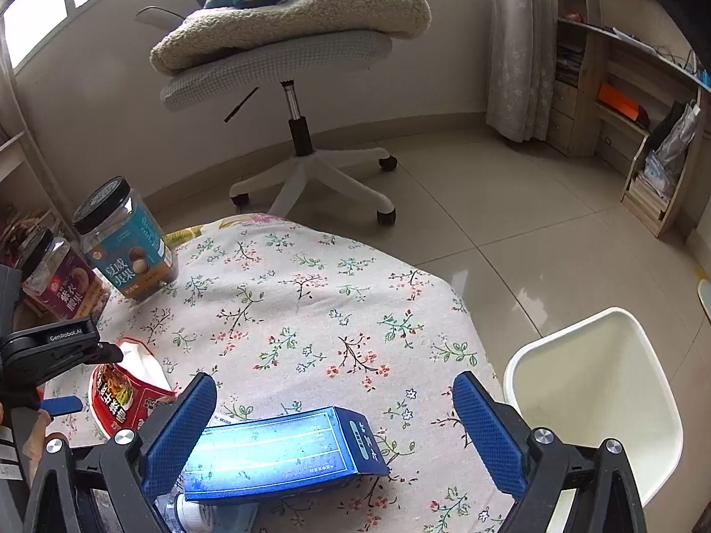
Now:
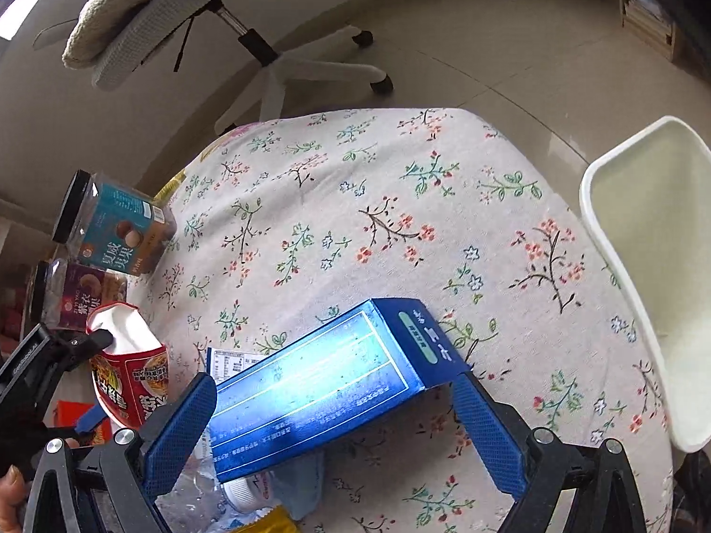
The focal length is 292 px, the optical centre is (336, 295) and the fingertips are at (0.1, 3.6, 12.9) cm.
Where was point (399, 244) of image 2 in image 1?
[361, 373]
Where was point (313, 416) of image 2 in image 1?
[276, 471]
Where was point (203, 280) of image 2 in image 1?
[190, 335]
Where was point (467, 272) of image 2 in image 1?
[403, 405]
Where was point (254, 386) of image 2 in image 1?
[231, 439]
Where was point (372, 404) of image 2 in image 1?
[320, 473]
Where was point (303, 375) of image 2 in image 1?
[272, 442]
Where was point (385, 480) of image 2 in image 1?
out of view
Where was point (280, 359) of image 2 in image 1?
[257, 427]
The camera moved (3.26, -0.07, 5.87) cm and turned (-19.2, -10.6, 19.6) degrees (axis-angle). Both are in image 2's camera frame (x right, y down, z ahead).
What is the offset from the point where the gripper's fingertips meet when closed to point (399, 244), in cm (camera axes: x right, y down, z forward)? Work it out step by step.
Same point in image 1: (361, 373)
Lens distortion: small
With the camera's turn undone = (361, 373) rotated by (19.2, 10.6, -19.6) degrees = (424, 254)
Shift in x = 424 - 399 = 25 px
Pixels from centre = 424 - 336 = 88 px
Depth = (focal length × move right - pixels from centre × move ahead) / shift = (292 × 3.26 - 88 × 5.87) / 25 = (951.92 - 516.56) / 25 = 435.36 / 25 = 17.4 cm
Right of the camera ≈ 3.9 cm
Down from the camera ≈ -3.1 cm
From the fingertips = (right, down, depth) - fingertips = (3.9, -3.1, 17.4) - (0.1, 3.6, 12.9) = (3.8, -6.7, 4.5) cm
Would closing now pinch that exact spot? no
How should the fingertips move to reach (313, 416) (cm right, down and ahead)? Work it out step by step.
Same point in image 1: (276, 471)
Lens distortion: noticeable, but triangulation still works here
With the camera's turn undone = (276, 471) rotated by (19.2, 10.6, -19.6) degrees = (373, 357)
Shift in x = 373 - 313 = 60 px
Pixels from centre = 373 - 336 = 37 px
Depth = (focal length × move right - pixels from centre × move ahead) / shift = (292 × 3.26 - 37 × 5.87) / 60 = (951.92 - 217.19) / 60 = 734.73 / 60 = 12.2 cm
Right of the camera ≈ -1.0 cm
Down from the camera ≈ 5.4 cm
From the fingertips = (right, down, depth) - fingertips = (-1.0, 5.4, 12.2) - (0.1, 3.6, 12.9) = (-1.1, 1.8, -0.7) cm
Would closing now pinch that exact spot? maybe
